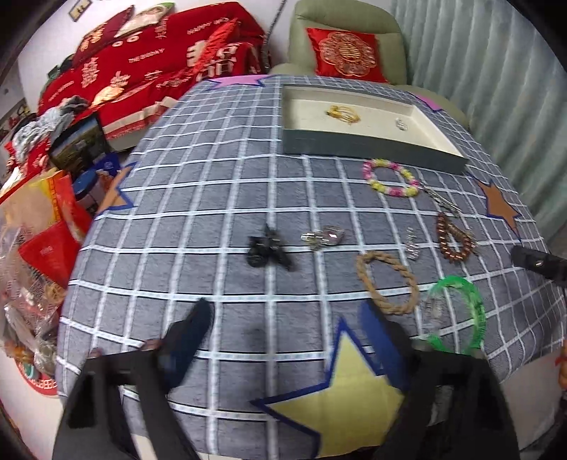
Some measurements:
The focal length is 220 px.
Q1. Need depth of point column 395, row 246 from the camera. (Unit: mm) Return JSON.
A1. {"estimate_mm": 185}

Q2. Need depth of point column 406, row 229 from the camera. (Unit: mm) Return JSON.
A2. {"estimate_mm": 197}

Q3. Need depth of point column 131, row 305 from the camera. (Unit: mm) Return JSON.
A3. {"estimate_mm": 146}

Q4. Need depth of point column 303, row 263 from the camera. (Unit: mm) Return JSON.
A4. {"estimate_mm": 175}

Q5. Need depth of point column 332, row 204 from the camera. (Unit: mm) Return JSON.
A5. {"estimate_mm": 211}

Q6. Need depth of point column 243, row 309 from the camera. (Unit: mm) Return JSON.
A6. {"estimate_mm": 152}

